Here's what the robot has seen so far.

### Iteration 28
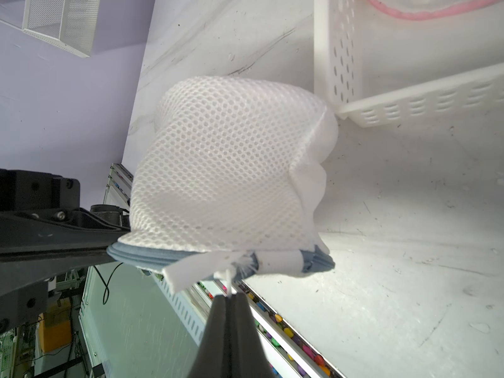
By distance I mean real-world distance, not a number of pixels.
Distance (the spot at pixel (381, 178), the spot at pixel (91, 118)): 26.7 inches.
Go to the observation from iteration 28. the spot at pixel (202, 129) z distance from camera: 5.2 inches.

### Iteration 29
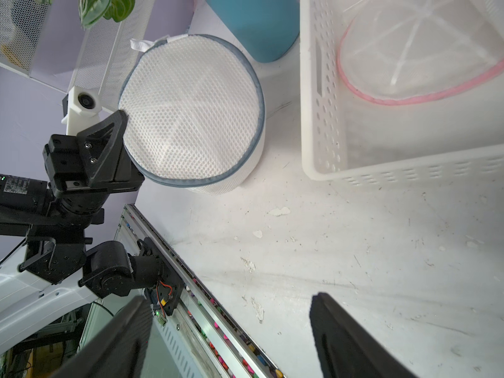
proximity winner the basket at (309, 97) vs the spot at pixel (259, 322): The basket at (309, 97).

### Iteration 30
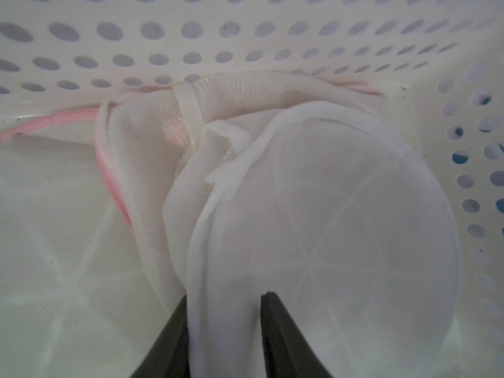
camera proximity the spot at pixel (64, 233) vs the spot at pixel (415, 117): The spot at pixel (64, 233).
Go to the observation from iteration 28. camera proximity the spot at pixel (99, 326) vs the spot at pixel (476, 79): The spot at pixel (476, 79).
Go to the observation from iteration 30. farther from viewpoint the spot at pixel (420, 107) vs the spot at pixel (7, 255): The spot at pixel (420, 107).
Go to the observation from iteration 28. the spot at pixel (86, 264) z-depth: 5.0 inches.
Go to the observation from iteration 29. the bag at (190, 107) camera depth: 8.4 inches.
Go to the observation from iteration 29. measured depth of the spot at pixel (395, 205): 9.2 inches.
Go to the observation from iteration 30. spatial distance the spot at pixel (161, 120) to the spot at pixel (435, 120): 7.1 inches.
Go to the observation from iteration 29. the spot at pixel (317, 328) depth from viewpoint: 3.9 inches.
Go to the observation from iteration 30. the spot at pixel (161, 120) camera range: 3.9 inches.
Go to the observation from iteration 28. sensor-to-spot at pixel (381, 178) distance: 8.6 inches.
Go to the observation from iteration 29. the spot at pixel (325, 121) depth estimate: 9.4 inches.
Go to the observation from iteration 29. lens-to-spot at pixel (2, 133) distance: 16.7 inches.
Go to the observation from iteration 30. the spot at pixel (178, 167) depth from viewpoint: 3.9 inches.
